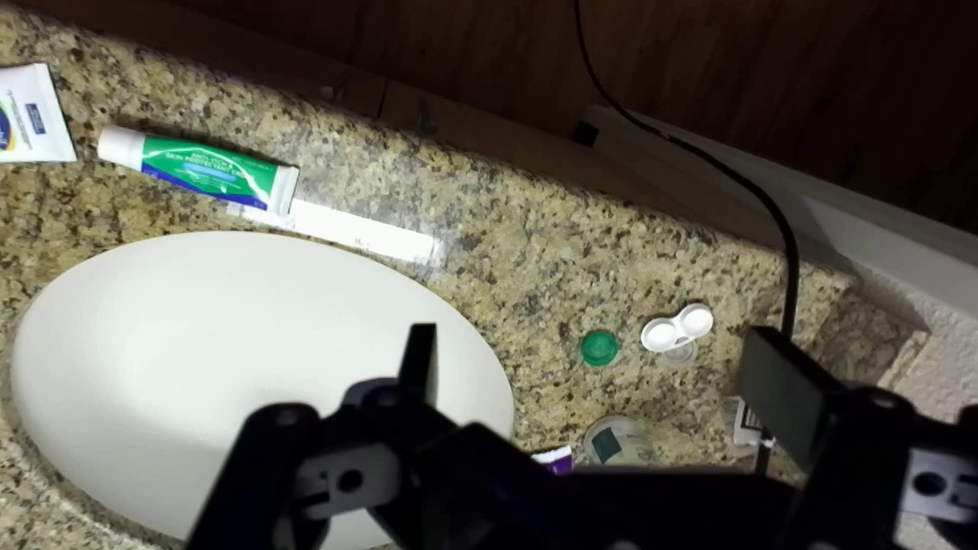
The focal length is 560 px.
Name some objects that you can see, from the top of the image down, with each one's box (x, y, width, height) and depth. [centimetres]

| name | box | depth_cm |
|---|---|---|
| white plastic tube | [0, 63, 76, 100] | 35.6 |
| green ointment tube | [98, 126, 201, 89] | 36.0 |
| white oval sink | [12, 232, 501, 307] | 44.6 |
| white contact lens case | [640, 303, 74, 50] | 46.7 |
| green round cap | [580, 330, 39, 37] | 47.4 |
| clear bottle | [585, 415, 75, 52] | 48.8 |

